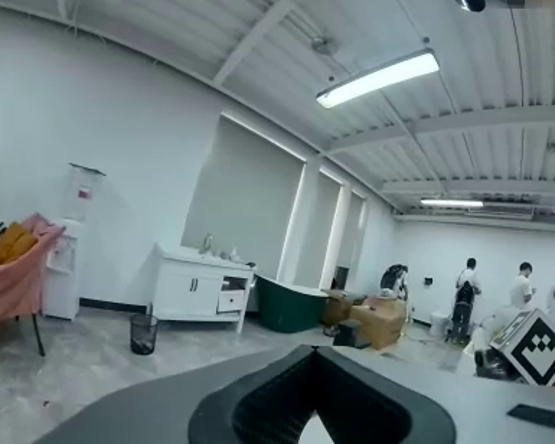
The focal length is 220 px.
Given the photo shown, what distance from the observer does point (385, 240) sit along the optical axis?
479.2 centimetres

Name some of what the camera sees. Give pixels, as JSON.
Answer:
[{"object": "pink chair", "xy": [5, 264]}]

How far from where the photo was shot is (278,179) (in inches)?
128.34

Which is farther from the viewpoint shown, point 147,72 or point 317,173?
point 317,173

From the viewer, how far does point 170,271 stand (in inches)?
76.75

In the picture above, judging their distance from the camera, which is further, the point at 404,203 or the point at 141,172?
the point at 404,203

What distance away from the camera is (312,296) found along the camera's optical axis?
281.1cm

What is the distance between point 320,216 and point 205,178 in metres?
2.078

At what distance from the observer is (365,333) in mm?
2669

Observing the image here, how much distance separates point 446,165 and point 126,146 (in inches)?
168.05

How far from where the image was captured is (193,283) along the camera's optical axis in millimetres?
2075

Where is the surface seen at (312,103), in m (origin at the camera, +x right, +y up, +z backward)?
(0.403, 1.528, -2.578)

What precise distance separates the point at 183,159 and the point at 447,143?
332.9 cm

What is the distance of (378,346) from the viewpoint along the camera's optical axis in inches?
97.72

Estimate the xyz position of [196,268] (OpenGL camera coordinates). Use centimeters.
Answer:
(-80.2, -45.2, -209.0)

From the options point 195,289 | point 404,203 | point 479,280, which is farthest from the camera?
point 404,203

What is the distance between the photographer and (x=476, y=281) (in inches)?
123.98

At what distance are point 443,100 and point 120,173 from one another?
3.422 meters
